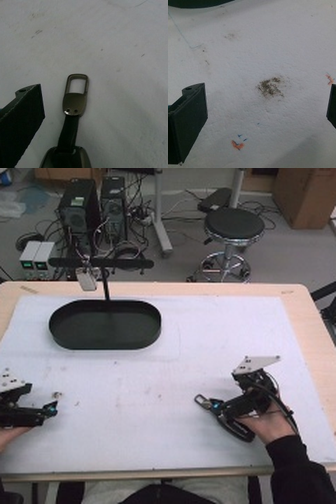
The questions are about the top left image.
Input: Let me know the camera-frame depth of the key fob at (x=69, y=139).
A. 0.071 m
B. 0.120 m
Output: B. 0.120 m
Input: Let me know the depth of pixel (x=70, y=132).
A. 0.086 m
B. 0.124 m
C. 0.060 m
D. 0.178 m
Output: B. 0.124 m
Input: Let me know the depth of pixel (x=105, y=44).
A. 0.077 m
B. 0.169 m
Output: B. 0.169 m
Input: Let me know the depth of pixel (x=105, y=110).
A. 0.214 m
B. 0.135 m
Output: B. 0.135 m
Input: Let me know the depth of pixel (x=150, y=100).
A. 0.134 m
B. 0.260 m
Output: A. 0.134 m
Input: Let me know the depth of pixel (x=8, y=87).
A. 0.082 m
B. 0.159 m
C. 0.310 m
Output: B. 0.159 m
